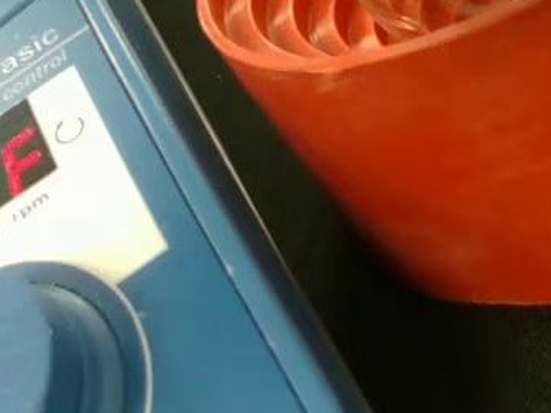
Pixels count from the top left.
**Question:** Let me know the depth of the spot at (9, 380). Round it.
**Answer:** Close to 12 centimeters.

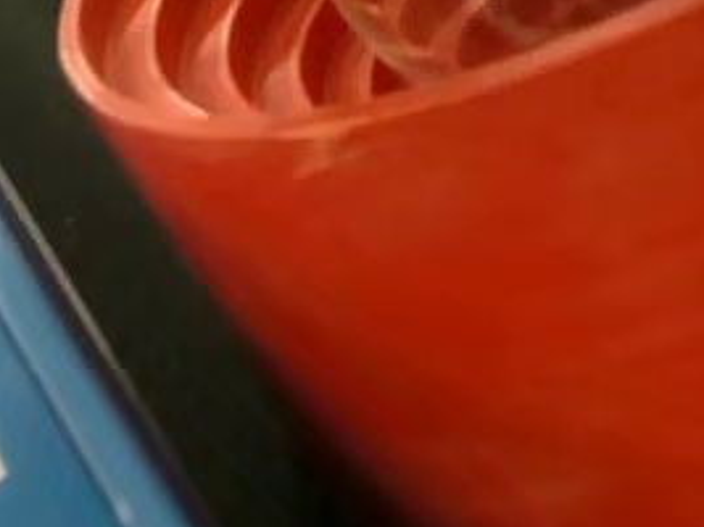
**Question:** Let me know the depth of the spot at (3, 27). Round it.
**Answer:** Close to 29 centimeters.

